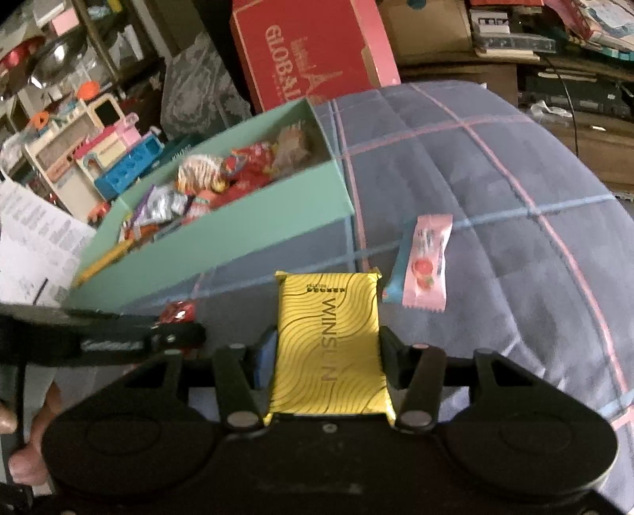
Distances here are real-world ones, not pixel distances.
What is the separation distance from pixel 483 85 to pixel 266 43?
508 mm

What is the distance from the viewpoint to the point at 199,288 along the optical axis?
26.8 centimetres

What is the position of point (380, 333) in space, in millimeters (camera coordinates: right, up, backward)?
(24, -33, -130)

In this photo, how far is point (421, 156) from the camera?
0.286 meters

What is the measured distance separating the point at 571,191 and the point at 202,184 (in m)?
0.429

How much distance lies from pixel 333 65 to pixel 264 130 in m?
0.266

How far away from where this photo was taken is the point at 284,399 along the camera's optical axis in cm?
11.5

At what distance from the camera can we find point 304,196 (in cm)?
24.2

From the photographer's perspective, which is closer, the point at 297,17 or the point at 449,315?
the point at 449,315

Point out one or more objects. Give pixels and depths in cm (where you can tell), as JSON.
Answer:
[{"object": "toy kitchen", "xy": [99, 159], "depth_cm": 75.0}, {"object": "red GLOBAL carton", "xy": [309, 52], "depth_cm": 51.6}, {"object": "red packet", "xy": [178, 311]}, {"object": "pink candy packet", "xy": [424, 266], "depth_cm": 18.3}, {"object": "yellow WINSUN packet", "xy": [329, 349], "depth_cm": 13.1}, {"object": "printed sheet", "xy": [32, 246]}]

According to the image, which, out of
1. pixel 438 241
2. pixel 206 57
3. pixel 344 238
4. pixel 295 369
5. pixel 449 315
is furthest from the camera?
pixel 206 57

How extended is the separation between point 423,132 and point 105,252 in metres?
0.494

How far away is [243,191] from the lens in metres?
0.314

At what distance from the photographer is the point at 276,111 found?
1.301 feet

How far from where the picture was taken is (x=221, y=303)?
245 millimetres

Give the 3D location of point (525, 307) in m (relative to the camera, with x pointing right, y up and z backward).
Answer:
(0.122, -0.029, -0.151)

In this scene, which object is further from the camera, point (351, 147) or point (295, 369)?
point (351, 147)

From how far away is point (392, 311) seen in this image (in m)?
0.186
